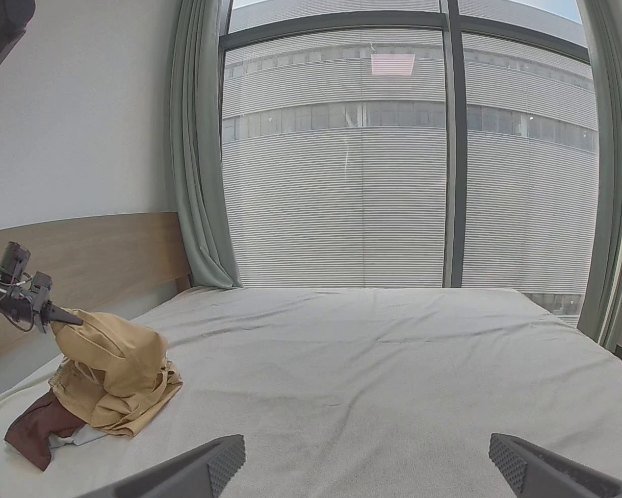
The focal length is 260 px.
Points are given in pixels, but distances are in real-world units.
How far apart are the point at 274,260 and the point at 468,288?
1175 millimetres

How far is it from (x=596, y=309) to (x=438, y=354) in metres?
1.364

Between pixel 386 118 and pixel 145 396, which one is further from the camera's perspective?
pixel 386 118

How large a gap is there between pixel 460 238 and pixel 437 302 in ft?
1.477

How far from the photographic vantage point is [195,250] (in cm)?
154.8

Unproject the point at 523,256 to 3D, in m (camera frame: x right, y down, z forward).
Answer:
(1.226, -0.008, 1.234)

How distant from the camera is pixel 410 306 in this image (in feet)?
3.490

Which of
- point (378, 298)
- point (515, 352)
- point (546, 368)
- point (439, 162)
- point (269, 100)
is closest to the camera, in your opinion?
point (546, 368)

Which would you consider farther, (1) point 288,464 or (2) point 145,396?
(2) point 145,396

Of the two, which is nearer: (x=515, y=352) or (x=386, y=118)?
(x=515, y=352)

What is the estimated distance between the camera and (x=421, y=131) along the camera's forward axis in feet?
4.696

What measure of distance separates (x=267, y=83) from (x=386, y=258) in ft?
4.400

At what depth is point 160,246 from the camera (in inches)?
57.58

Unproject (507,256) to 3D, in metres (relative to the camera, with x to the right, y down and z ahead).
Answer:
(1.114, 0.001, 1.261)

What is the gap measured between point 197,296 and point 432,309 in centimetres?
121.8

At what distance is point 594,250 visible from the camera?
39.31 inches

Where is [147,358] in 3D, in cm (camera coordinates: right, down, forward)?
(-40.3, 23.8, 56.0)

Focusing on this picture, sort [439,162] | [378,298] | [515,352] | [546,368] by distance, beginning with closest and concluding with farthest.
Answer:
[546,368]
[515,352]
[378,298]
[439,162]

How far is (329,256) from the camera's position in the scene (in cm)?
160.3

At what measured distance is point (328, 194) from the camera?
5.202 ft

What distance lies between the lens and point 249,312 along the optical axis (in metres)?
1.122

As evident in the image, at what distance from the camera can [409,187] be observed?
147.4 centimetres

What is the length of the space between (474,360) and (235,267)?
4.568 ft
